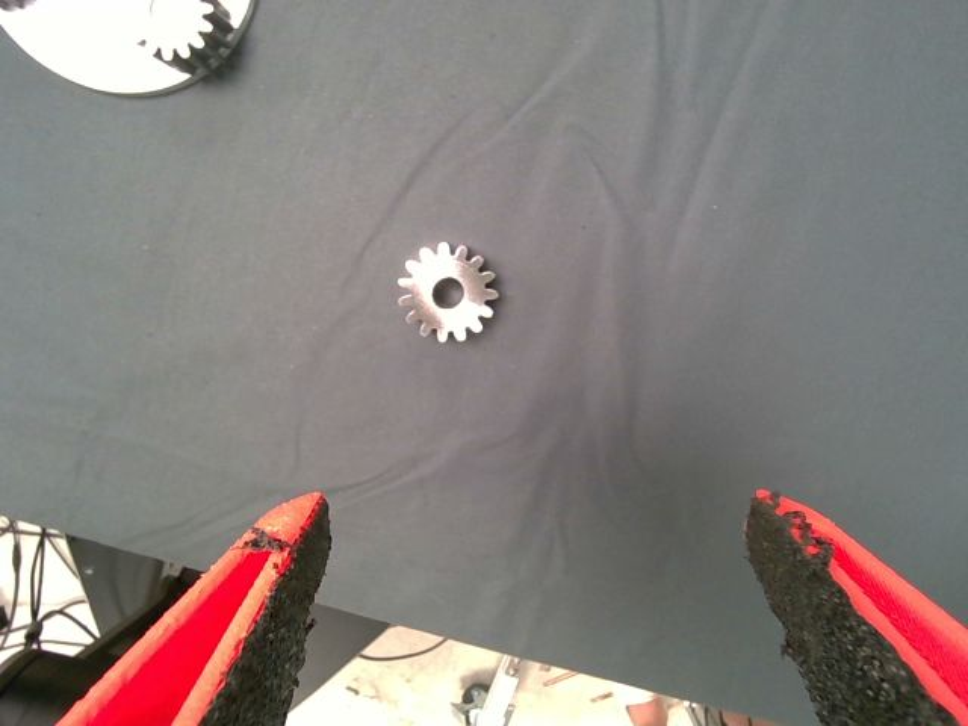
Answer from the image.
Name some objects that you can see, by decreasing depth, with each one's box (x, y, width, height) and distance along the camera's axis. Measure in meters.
silver metal gear: [398, 242, 101, 101], 0.298 m
round white plate: [0, 0, 257, 95], 0.290 m
silver metal gear: [142, 0, 92, 74], 0.270 m

